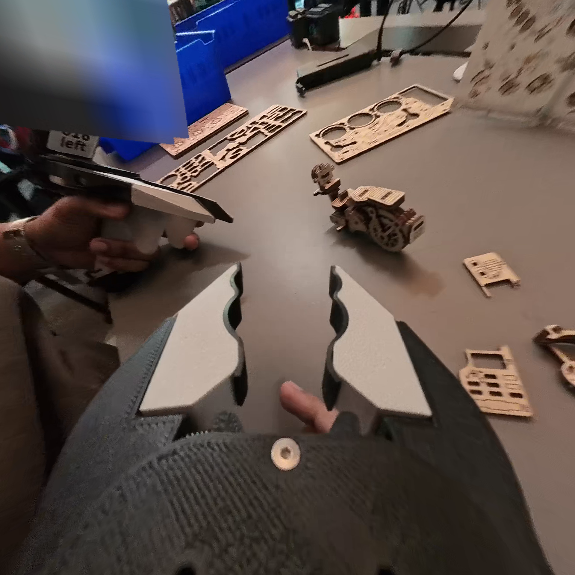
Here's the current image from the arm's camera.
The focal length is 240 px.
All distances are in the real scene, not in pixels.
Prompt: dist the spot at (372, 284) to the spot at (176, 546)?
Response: Roughly 0.181 meters.

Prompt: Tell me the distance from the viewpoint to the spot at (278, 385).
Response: Roughly 0.168 meters.

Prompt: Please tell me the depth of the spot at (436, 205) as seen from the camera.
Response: Roughly 0.218 meters.

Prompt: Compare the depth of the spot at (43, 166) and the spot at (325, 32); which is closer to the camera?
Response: The spot at (43, 166).

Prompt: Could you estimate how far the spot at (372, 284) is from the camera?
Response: Roughly 0.192 meters.

